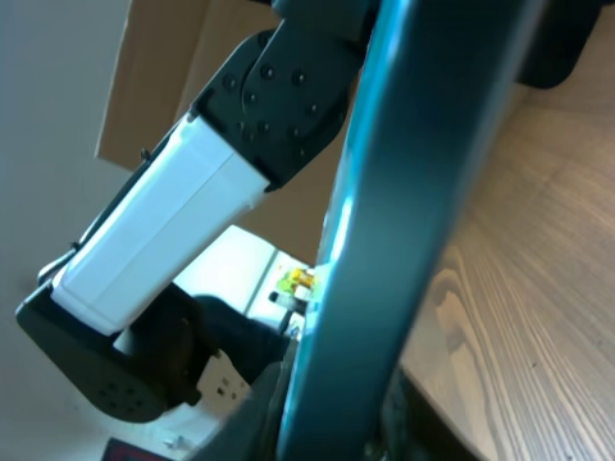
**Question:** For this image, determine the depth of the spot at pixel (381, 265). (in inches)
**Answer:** 2.0 in.

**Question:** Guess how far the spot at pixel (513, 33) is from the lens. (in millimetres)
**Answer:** 41 mm.

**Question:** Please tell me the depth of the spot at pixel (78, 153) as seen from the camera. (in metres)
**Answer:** 2.852 m.

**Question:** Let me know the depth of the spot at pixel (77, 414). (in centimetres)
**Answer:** 361.6 cm.

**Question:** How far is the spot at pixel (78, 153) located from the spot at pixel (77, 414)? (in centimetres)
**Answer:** 223.4 cm.

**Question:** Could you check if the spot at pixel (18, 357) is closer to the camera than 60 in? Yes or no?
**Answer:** No.

